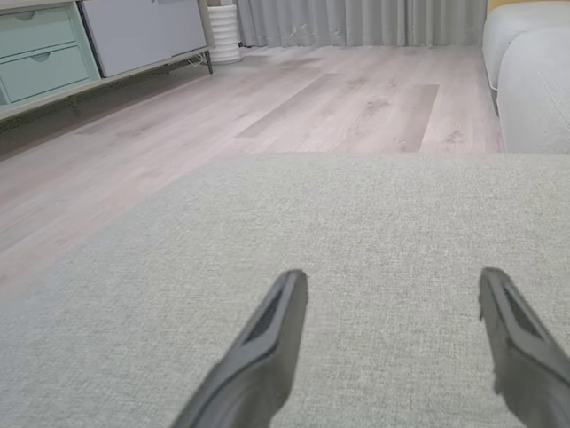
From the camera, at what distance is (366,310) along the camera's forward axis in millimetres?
219

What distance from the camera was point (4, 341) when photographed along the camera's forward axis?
0.274 meters

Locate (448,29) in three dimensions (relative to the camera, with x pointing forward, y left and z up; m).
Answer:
(3.246, -1.251, 1.432)

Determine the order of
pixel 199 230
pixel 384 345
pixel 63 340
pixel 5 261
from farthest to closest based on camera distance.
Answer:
pixel 5 261 > pixel 199 230 > pixel 63 340 > pixel 384 345

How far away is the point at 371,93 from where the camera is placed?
215.7cm

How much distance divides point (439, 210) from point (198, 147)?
148.1 centimetres

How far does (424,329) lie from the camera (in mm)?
199

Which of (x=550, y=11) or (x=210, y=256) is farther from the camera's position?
(x=550, y=11)

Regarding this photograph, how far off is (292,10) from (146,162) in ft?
8.401

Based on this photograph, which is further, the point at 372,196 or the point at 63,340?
the point at 372,196

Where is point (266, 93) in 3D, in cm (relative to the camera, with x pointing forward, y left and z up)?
(234.4, 8.1, 60.9)

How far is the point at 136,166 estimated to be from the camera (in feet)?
5.242

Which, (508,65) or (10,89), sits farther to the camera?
(10,89)

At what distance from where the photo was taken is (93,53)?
6.983 ft

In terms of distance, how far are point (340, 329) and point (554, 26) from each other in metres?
1.516

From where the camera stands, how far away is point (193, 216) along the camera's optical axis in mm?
367

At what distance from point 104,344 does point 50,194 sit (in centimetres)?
137.0

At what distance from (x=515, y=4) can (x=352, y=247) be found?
2.441 metres

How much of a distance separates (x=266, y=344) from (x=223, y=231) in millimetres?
252

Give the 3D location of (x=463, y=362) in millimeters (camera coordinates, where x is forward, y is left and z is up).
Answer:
(177, -78, -66)

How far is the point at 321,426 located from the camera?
17.0 cm

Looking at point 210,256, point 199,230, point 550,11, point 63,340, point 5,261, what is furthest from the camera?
point 550,11

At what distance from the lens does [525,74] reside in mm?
943
